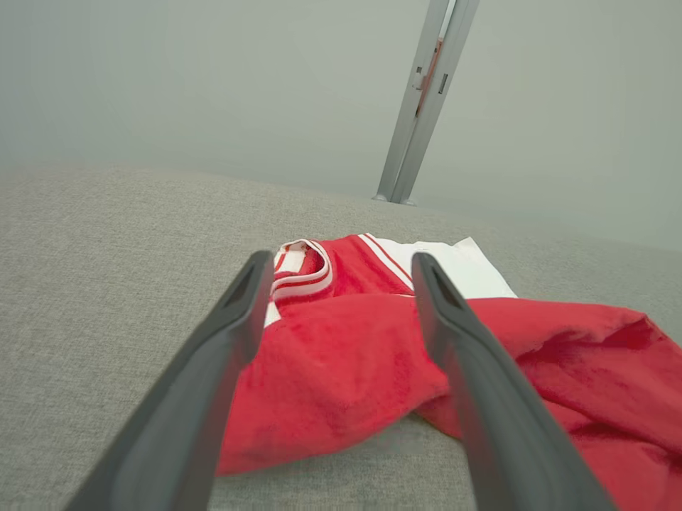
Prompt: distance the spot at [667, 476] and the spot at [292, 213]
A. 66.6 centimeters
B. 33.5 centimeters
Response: B

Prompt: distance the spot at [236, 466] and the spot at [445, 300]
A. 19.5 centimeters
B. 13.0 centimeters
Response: B

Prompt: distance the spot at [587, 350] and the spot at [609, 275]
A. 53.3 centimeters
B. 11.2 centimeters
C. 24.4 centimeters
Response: C

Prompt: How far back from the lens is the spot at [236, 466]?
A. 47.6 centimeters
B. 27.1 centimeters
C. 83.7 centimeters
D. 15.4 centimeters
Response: D

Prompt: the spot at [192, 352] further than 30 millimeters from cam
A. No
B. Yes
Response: B

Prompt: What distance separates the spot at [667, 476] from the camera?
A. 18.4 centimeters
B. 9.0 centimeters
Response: A

